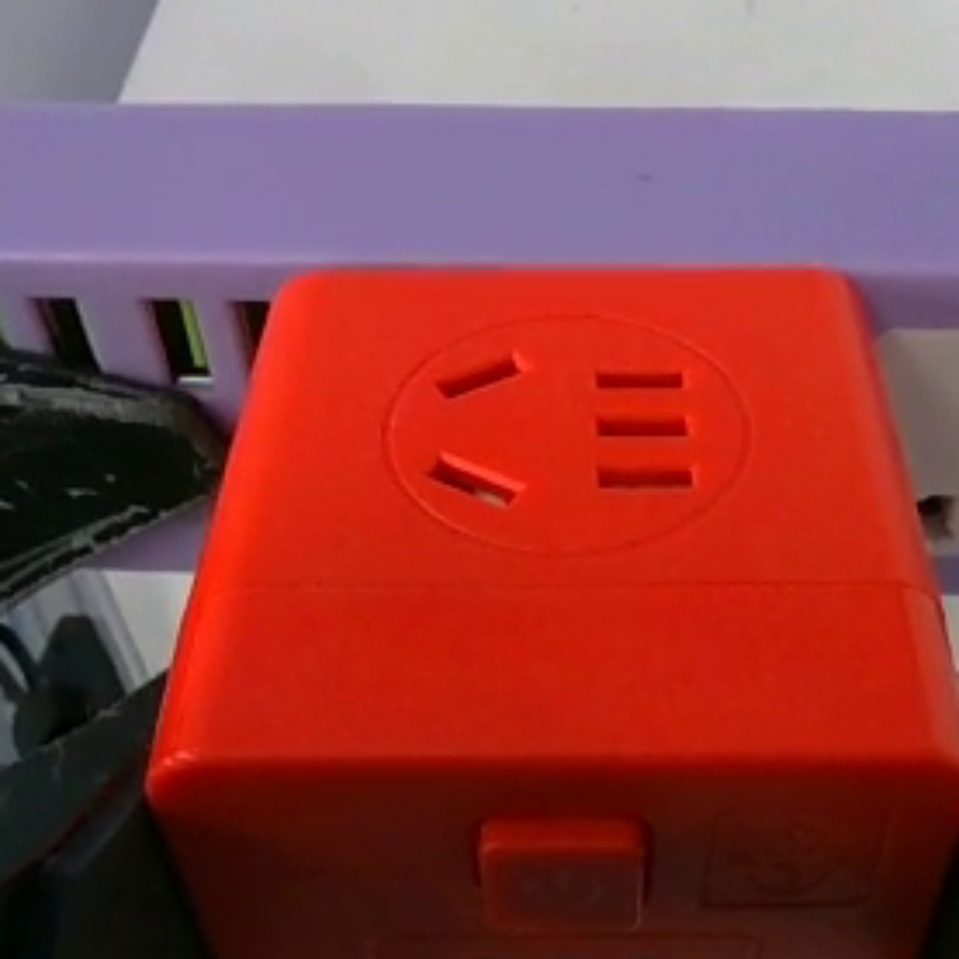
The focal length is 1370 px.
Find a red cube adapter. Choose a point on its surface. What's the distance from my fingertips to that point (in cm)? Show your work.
Where the fingertips would meet: pixel (572, 656), depth ≈ 14.9 cm
Red cube adapter: pixel (562, 773), depth ≈ 9.2 cm
Ahead = object depth - fingertip depth = 9.2 - 14.9 = -5.7 cm
Right of the fingertips ≈ 0.0 cm
Down from the fingertips ≈ 0.1 cm
Straight-line distance = √(ahead² + right² + down²) = √((-5.7)² + 0.0² + 0.1²) = 5.7 cm
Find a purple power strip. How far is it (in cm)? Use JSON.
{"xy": [60, 230], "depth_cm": 14.2}
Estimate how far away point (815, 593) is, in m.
0.10
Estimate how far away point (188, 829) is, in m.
0.10
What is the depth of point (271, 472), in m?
0.11
